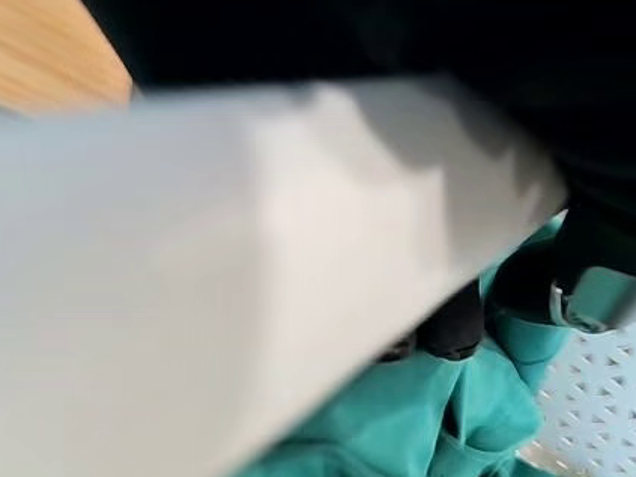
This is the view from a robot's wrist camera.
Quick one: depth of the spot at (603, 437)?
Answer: Approx. 8.6 in.
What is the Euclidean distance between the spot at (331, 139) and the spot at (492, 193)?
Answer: Approx. 1.1 in.
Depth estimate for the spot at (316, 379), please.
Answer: Approx. 2.3 in.
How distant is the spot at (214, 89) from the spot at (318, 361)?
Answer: Approx. 1.6 in.
